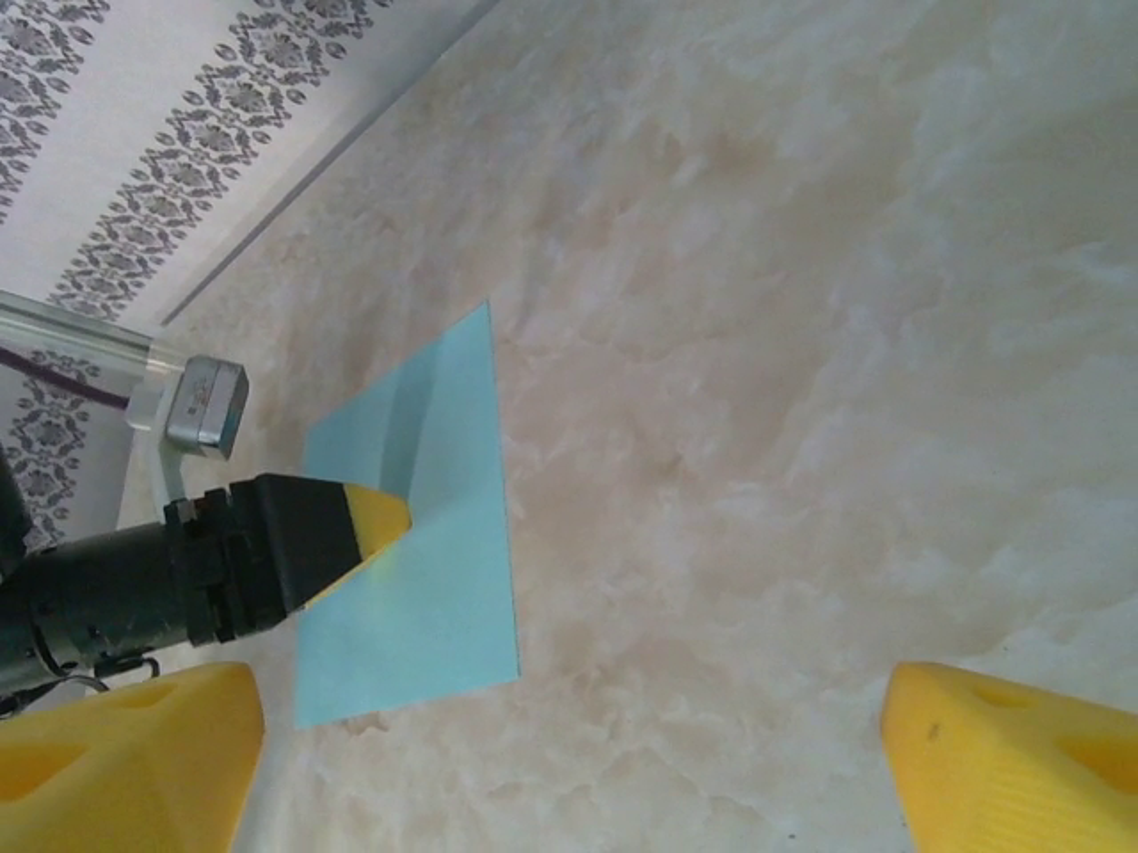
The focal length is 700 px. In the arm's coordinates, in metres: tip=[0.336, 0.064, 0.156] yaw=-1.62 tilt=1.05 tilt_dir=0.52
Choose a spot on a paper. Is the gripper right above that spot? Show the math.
Paper: pixel (416, 629)
Going straight down, the gripper lands at: (933, 697)
Error right in the picture ≈ -0.240 m
Error up in the picture ≈ 0.034 m
Picture right, in the arm's axes = (cos(yaw), sin(yaw)) = (cos(-1.62), sin(-1.62)) = (-0.049, -0.999)
Picture up, in the arm's axes = (-sin(yaw), cos(yaw)) = (0.999, -0.049)
Move = error right · picture right + error up · picture up = -0.240 · (-0.049, -0.999) + 0.034 · (0.999, -0.049) = (0.046, 0.238) m
New position = tip + move = (0.336, 0.064) + (0.046, 0.238) = (0.382, 0.302) m
Distance to move = √(0.046² + 0.238²) = 0.242 m
Lined up (within 0.02 m)? 0.242 ≥ 0.02, so no
